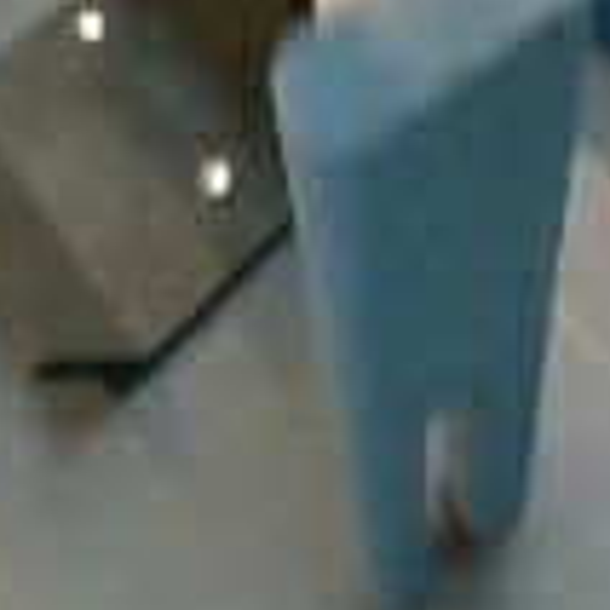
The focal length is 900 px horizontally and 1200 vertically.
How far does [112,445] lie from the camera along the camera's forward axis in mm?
282

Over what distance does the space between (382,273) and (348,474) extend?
61 mm

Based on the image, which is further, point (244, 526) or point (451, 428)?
point (244, 526)

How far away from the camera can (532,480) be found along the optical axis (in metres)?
0.258

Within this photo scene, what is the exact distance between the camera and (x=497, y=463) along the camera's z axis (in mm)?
225

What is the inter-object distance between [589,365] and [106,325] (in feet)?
0.485

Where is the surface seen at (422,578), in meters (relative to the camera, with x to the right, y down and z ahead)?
(0.032, 0.056, 0.243)

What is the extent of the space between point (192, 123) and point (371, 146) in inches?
8.03

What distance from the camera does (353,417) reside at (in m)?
0.174

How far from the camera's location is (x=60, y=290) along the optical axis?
28.4 cm

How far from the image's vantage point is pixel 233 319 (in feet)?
0.965

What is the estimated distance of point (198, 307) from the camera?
29.0 cm

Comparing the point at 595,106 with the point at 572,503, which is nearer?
the point at 572,503

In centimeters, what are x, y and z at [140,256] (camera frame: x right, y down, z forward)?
(-5.1, -1.2, 30.0)

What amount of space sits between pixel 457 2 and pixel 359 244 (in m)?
0.031

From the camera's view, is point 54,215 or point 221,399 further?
point 54,215

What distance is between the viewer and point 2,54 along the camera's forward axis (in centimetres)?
34.5

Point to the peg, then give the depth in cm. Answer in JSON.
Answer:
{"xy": [440, 256], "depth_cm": 15.1}
